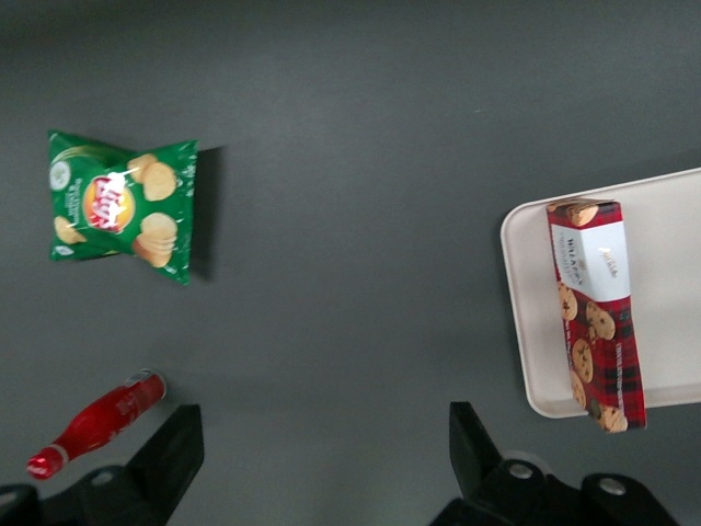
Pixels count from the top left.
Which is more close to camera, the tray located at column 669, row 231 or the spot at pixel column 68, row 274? the tray located at column 669, row 231
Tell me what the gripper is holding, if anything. Nothing that I can see
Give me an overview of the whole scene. A green snack bag and a small red bottle lie on the left of a plain dark grey surface. On the right, a red cookie package with a white panel rests on a pale tray, hanging slightly over its edge. Two dark gripper fingers show along the bottom of the photo.
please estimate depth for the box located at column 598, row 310 41.5cm
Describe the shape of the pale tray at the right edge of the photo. The visible part of the tray looks rectangular with rounded corners.
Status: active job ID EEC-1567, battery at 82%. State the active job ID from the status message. EEC-1567
